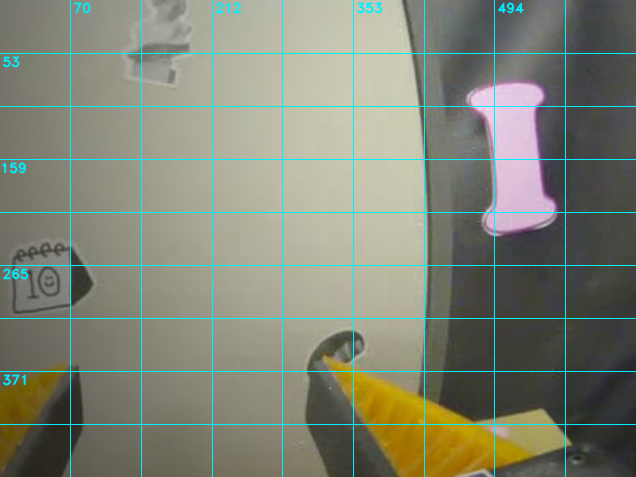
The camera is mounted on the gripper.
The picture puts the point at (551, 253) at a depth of 89 cm.
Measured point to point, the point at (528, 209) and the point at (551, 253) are 11 cm apart.
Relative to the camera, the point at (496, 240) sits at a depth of 89 cm.
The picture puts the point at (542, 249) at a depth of 89 cm.
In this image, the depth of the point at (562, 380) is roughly 94 cm.
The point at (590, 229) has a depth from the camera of 88 cm.
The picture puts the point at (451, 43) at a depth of 82 cm.
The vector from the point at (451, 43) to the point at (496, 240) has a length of 41 cm.
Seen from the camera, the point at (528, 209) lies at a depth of 88 cm.
